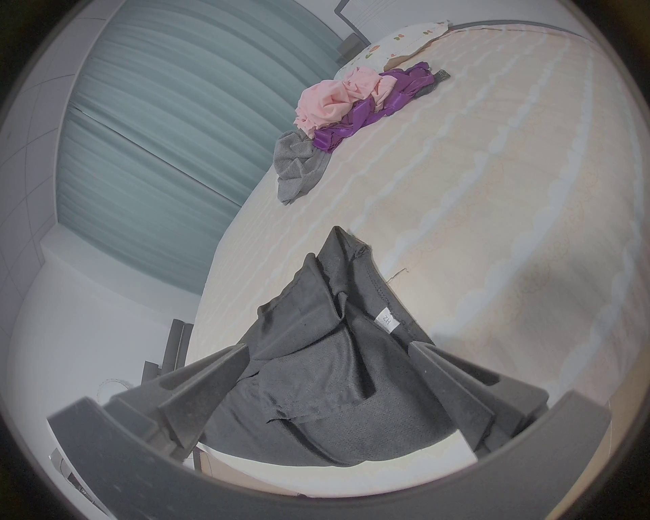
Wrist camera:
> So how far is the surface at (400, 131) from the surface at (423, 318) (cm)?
roughly 28 cm
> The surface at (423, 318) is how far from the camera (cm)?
roughly 11 cm
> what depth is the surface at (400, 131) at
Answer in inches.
roughly 9 in
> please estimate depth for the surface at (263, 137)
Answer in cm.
roughly 124 cm
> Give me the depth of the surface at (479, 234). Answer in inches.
roughly 4 in
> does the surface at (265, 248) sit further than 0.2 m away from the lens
yep
